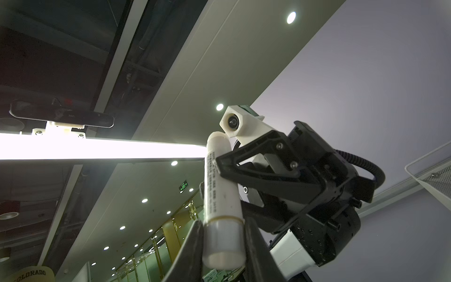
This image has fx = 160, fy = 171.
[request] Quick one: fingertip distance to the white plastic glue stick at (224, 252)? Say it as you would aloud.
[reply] Three centimetres
